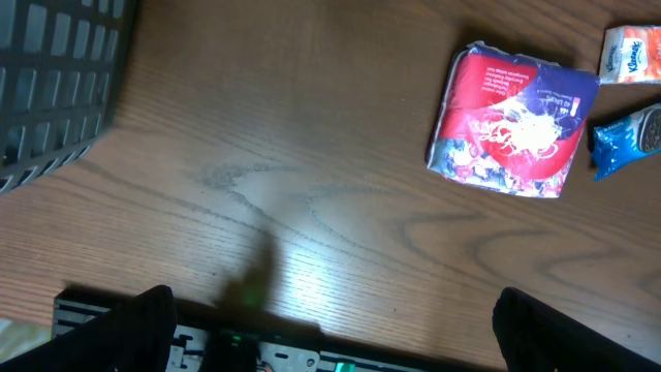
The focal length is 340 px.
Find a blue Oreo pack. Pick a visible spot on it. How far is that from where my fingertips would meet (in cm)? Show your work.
Where the fingertips would meet: at (329, 305), depth ≈ 9.5 cm
Blue Oreo pack: at (627, 141), depth ≈ 34.8 cm
Forward = object depth - fingertip depth = 34.8 - 9.5 = 25.3 cm
Right of the fingertips ≈ 31.1 cm
Down from the fingertips ≈ -8.2 cm
Distance = sqrt(forward^2 + right^2 + down^2) = sqrt(25.3^2 + 31.1^2 + (-8.2)^2) = 40.9 cm
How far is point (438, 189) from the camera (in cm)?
37.9
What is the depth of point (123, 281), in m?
0.377
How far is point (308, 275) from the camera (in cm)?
39.3
